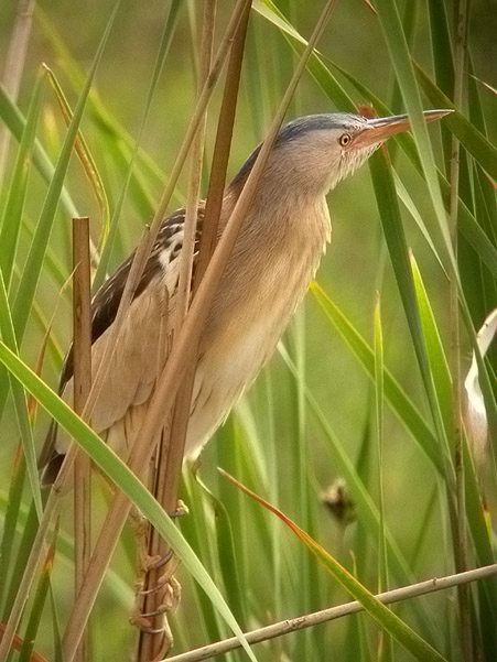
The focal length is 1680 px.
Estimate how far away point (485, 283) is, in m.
0.79
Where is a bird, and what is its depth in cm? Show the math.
Location: (241, 285)
Edge pixels: (50, 484), (427, 110)
Size in pixels = sqrt((427 - 50)^2 + (484 - 110)^2) = 531 px
True size ≈ 27.0 cm
Distance from the camera = focal length * true size / size in pixels = 1680 * 27.0 / 531 = 85.4 cm
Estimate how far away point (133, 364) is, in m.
0.86
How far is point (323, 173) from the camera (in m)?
0.85
